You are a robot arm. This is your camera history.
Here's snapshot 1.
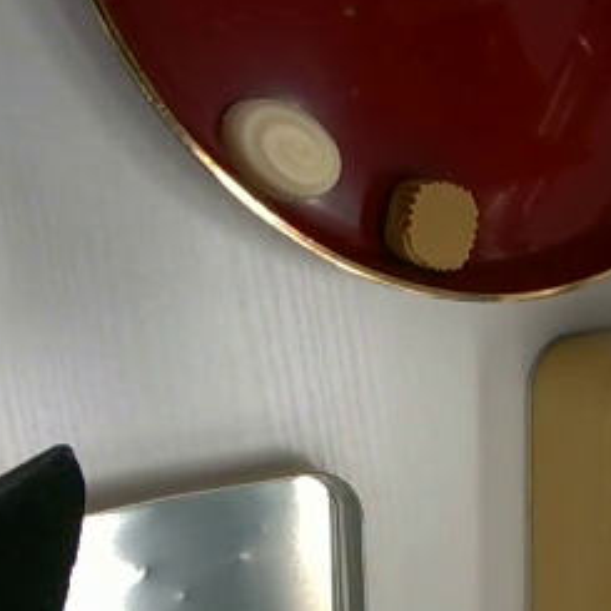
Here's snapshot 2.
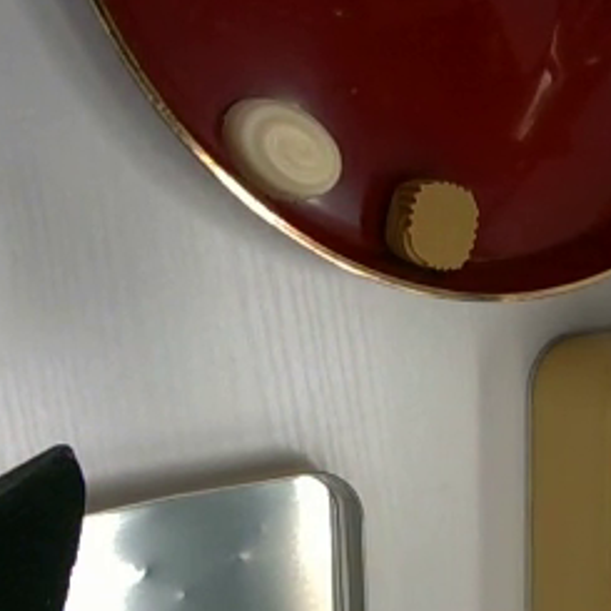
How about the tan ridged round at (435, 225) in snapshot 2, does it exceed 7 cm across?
No

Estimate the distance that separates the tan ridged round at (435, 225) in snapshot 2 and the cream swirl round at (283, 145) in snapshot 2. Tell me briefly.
Best guess: 5.6 cm.

